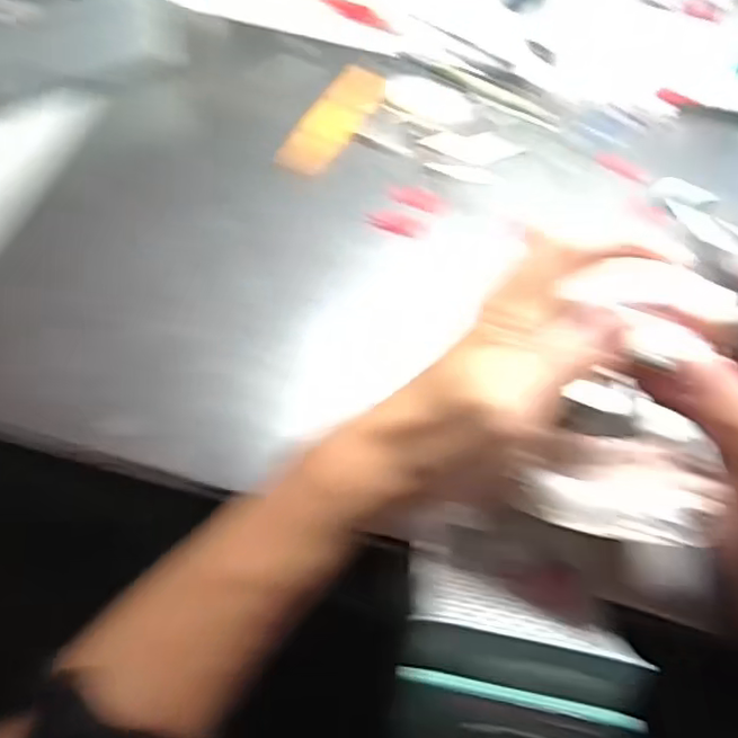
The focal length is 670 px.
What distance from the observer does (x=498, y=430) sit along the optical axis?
9.37 inches

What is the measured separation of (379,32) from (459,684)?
18.51 inches

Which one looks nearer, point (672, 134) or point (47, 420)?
point (47, 420)

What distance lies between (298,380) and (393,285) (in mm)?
80

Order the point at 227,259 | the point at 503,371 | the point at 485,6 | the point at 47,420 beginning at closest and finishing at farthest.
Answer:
the point at 503,371
the point at 47,420
the point at 227,259
the point at 485,6

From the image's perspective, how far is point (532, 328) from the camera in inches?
9.54

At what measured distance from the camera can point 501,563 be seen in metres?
0.301

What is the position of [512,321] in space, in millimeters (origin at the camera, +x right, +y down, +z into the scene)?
(52, -17, 245)

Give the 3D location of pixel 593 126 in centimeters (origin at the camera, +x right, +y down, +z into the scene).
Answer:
(15.7, -17.0, 47.0)

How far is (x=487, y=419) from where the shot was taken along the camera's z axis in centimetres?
23.9

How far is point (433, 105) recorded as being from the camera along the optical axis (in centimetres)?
46.9

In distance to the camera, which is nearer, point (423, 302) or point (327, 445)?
point (327, 445)

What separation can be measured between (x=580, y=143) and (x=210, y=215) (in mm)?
255

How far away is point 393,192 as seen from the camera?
0.423 meters

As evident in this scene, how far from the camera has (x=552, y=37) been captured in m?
0.518

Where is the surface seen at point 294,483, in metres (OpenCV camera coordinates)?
(-0.028, 0.043, 0.254)

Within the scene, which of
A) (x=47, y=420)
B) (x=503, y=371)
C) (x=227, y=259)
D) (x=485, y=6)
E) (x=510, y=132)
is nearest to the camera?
(x=503, y=371)

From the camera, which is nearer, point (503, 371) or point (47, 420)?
point (503, 371)

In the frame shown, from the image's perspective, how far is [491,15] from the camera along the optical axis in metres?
0.537

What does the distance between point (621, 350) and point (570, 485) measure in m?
0.055

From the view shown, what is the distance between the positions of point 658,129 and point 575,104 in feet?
0.203

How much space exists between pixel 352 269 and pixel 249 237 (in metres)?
0.069

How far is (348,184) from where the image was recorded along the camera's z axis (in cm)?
42.6
